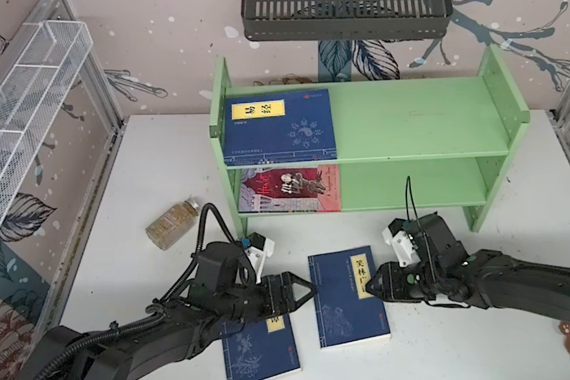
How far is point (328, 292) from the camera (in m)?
0.91
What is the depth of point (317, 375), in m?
0.82
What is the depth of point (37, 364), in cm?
45.3
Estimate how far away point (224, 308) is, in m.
0.74
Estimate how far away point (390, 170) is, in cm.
95.7
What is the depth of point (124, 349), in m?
0.49
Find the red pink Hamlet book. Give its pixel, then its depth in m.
(274, 189), 0.925 m
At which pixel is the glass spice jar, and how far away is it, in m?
(164, 231), 0.959 m
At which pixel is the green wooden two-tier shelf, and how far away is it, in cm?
(396, 151), 79.0 cm
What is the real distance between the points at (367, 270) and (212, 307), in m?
0.34
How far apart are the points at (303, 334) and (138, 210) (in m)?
0.47
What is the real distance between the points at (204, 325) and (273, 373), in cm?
22.4
